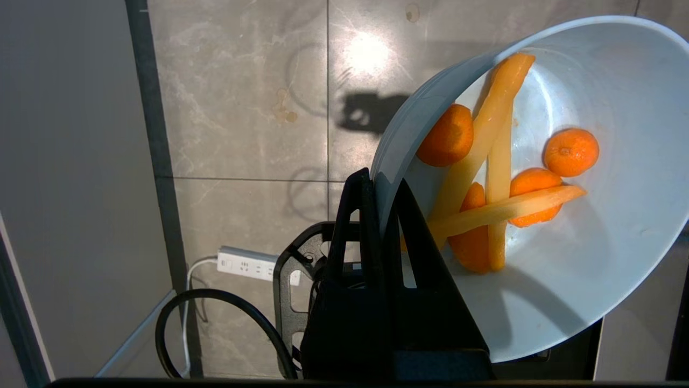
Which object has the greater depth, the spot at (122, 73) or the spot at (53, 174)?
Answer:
the spot at (122, 73)
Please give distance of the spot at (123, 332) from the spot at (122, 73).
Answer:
47.2 centimetres
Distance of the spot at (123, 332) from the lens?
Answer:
64.5 centimetres
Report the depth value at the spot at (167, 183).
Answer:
83.9 centimetres
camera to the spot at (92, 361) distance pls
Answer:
56.9 centimetres
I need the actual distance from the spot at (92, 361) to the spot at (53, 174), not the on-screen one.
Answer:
31.2 centimetres
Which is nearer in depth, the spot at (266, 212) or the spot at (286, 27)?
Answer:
the spot at (286, 27)
